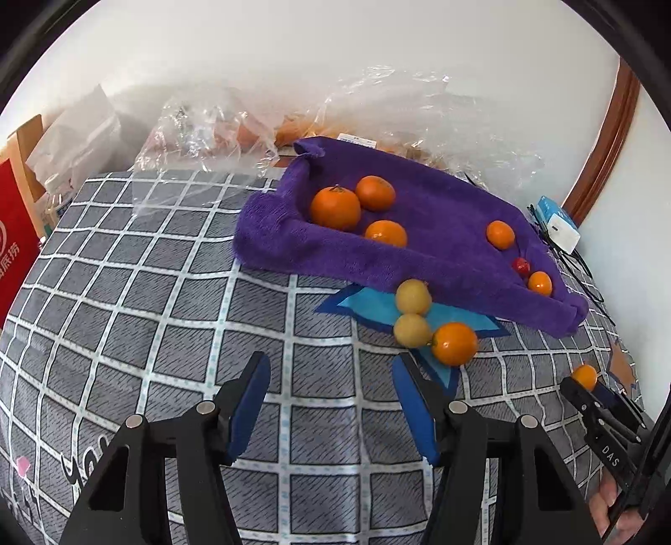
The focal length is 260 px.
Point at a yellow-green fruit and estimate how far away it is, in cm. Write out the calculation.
Position in the image: (411, 328)
Opposite edges: (412, 314), (412, 348)
Apparent size = 348 - 314 = 34 px
Physical size ≈ 2.2 cm
Depth = focal length * physical size / apparent size = 260 * 2.2 / 34 = 16.8 cm
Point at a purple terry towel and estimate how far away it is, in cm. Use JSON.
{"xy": [446, 214], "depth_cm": 29.1}
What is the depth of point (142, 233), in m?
0.181
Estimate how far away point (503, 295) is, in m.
0.187
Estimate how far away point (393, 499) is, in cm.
10.0
